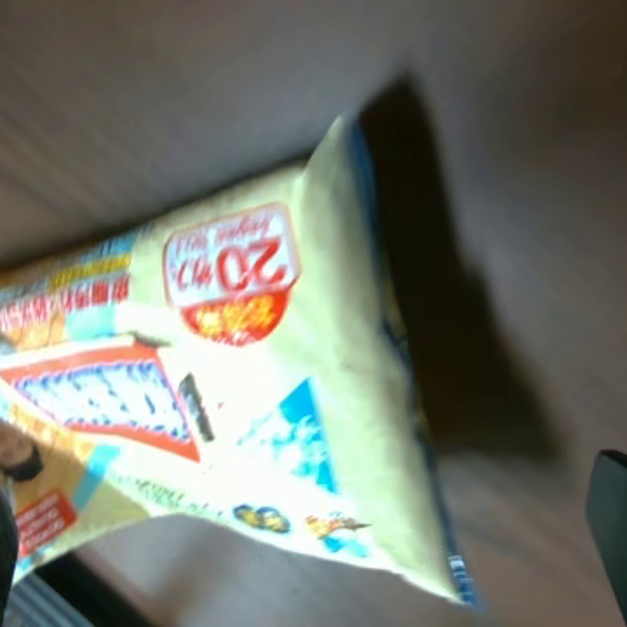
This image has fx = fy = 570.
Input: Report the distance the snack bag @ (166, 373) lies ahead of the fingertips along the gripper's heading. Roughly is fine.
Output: 76 millimeters
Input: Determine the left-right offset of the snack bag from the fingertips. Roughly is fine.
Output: 35 millimeters to the left
